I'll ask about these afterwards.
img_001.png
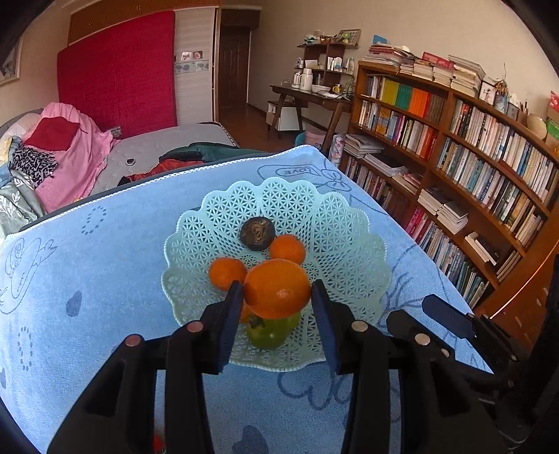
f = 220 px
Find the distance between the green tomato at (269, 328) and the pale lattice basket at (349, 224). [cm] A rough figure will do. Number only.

15

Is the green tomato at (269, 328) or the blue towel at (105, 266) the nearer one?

green tomato

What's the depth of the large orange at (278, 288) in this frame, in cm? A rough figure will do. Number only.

11

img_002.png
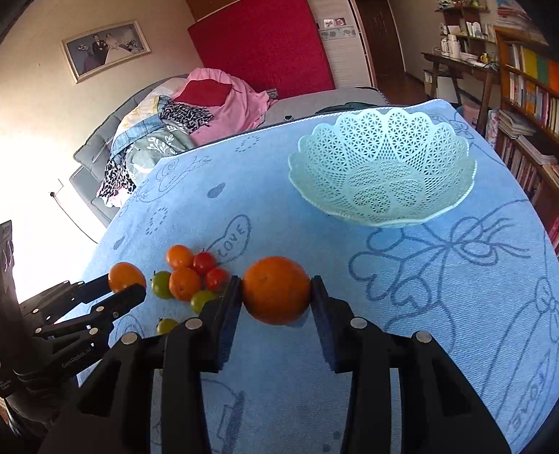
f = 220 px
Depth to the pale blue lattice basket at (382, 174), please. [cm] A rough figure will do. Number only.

26

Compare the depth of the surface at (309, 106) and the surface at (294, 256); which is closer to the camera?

surface at (294, 256)

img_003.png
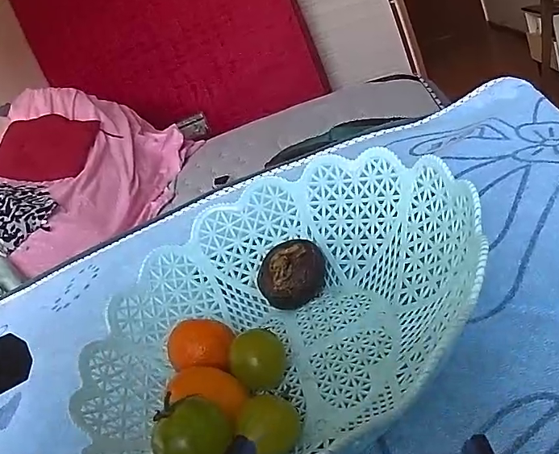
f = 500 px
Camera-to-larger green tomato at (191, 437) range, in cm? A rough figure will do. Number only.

18

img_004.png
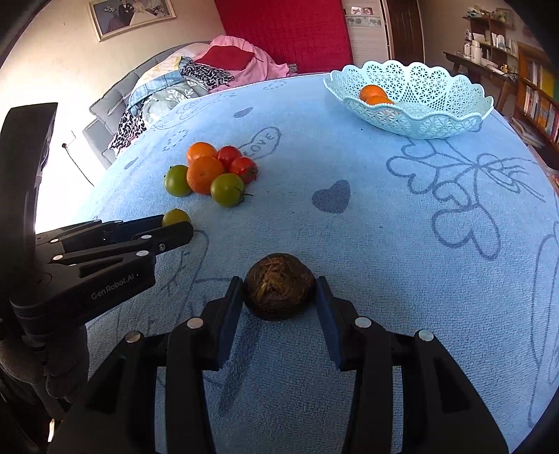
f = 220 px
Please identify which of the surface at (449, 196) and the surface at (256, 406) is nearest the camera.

surface at (256, 406)

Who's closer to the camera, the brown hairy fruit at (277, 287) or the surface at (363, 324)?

surface at (363, 324)

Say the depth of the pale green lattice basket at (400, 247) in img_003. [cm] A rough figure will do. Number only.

26

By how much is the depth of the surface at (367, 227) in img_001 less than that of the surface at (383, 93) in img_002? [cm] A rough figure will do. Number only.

244

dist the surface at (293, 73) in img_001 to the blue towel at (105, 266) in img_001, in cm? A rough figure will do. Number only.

328

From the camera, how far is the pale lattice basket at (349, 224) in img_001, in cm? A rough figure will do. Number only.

24

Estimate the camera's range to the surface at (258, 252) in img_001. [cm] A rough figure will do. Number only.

26

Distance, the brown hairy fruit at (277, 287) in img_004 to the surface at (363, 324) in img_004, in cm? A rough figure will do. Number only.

5

